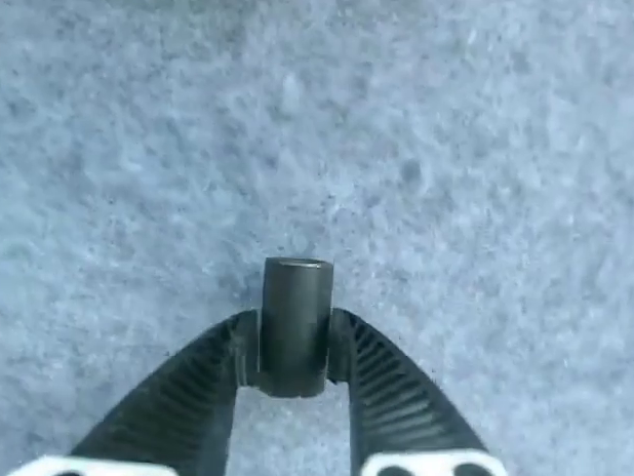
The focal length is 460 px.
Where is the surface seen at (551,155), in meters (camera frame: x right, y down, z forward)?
(0.070, -0.025, 0.138)

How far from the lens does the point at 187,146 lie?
0.449 feet

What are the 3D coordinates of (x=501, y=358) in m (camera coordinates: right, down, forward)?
(0.059, 0.038, 0.146)

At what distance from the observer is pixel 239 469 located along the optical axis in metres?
0.150

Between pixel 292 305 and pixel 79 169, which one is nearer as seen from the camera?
pixel 292 305

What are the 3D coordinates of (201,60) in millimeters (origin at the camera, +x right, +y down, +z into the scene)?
(-33, -51, 134)

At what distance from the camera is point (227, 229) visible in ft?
0.459

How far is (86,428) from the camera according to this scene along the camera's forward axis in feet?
0.486

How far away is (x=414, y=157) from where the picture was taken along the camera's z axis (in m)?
0.138

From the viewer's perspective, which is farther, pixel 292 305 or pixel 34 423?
pixel 34 423

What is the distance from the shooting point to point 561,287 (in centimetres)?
14.3

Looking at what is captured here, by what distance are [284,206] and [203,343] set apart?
4.9cm

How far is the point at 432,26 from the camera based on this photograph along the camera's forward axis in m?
0.133

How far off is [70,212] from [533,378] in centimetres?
15.2

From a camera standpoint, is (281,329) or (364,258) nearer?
(281,329)

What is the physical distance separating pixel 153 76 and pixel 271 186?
46mm

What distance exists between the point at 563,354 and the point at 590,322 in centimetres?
1.3

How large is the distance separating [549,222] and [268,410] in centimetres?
10.5

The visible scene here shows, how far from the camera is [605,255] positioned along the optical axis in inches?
5.60

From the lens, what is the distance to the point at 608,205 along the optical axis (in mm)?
140

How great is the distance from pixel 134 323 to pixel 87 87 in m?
0.071
